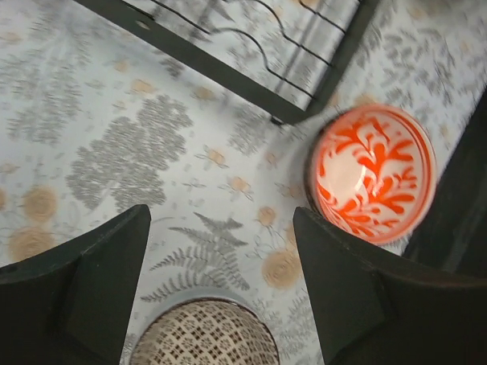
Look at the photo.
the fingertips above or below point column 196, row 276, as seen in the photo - above
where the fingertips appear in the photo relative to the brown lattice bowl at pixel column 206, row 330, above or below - above
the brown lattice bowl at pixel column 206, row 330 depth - 28.5 cm
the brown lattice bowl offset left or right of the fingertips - 1.4 cm to the left
